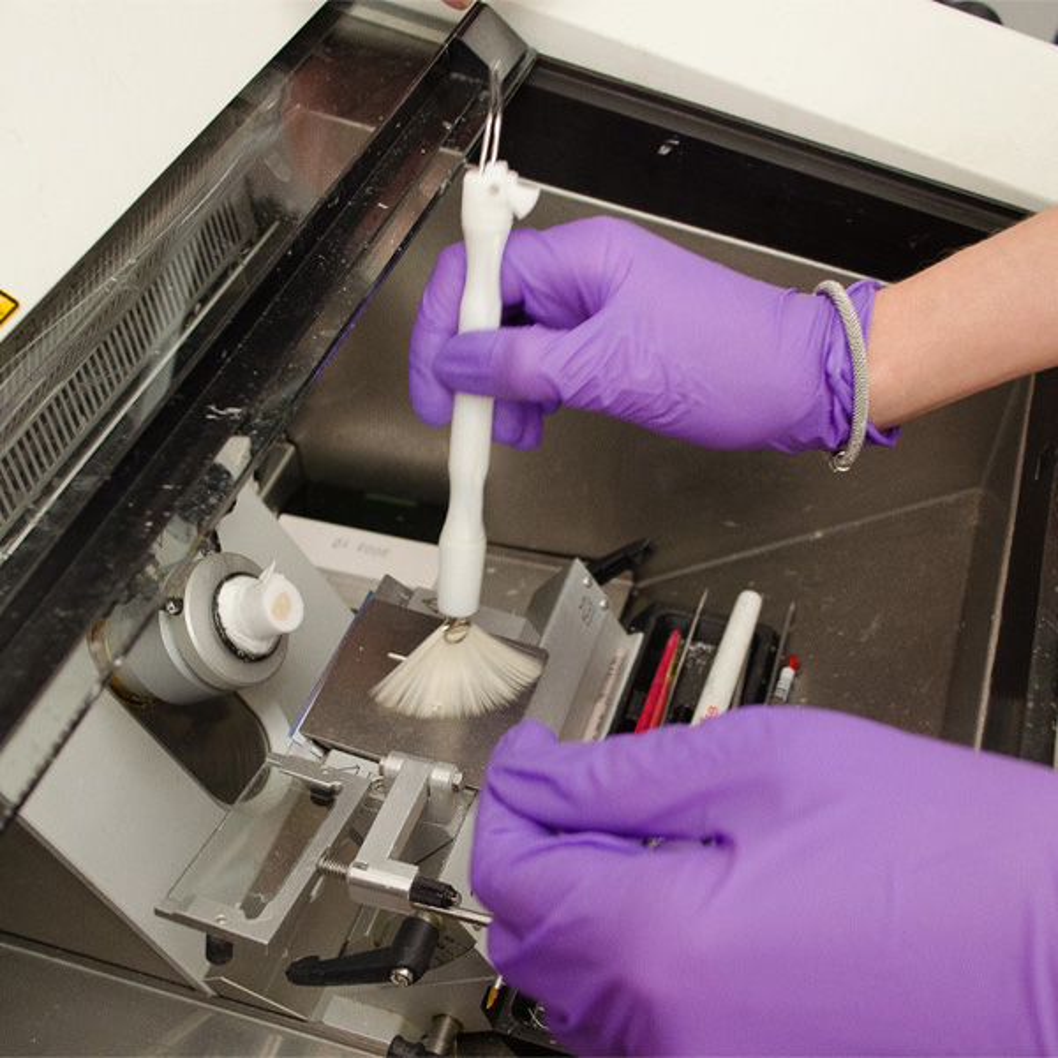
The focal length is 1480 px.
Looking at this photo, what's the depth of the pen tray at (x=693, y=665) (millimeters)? 673
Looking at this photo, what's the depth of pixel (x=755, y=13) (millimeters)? 590
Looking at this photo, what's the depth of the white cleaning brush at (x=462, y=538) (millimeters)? 541
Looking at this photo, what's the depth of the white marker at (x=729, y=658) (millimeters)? 632
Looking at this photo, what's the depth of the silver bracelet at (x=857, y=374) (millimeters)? 553
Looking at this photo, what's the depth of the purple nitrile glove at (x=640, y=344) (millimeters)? 546
